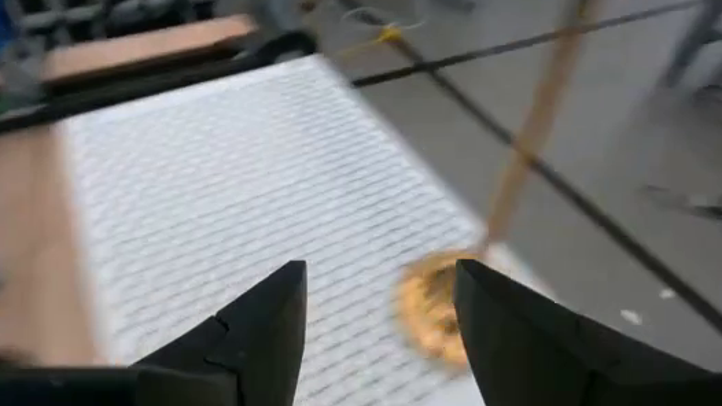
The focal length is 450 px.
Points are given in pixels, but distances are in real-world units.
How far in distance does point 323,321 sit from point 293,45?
0.497 meters

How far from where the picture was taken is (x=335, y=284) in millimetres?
241

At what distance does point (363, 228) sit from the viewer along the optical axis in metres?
0.269

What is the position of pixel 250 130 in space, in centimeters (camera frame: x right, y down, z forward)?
(-8.2, -5.3, 32.4)

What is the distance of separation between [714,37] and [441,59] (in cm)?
123.4

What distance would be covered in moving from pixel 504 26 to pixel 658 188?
131.8 centimetres

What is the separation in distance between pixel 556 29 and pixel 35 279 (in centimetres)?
282.5

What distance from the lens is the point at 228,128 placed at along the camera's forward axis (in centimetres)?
32.5

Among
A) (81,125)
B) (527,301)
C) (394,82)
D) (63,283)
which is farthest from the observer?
(394,82)

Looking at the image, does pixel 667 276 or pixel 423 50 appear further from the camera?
pixel 423 50

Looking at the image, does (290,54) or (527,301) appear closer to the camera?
(527,301)

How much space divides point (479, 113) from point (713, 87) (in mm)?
1242

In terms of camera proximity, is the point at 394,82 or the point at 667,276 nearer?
the point at 667,276

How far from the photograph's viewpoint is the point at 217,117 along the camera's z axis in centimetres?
33.3

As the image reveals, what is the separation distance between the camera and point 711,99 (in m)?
2.181

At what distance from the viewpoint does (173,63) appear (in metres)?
0.596

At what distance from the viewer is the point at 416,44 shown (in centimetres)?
240.5

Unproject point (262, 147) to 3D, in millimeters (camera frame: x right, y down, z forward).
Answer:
(-70, -40, 313)

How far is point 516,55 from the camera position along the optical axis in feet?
7.807

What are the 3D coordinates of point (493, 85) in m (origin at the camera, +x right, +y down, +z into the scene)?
(0.635, -0.567, 2.170)

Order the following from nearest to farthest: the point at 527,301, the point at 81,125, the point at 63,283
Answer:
the point at 527,301 → the point at 81,125 → the point at 63,283

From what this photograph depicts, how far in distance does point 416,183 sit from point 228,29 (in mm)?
552

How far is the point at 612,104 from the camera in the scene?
6.924 ft
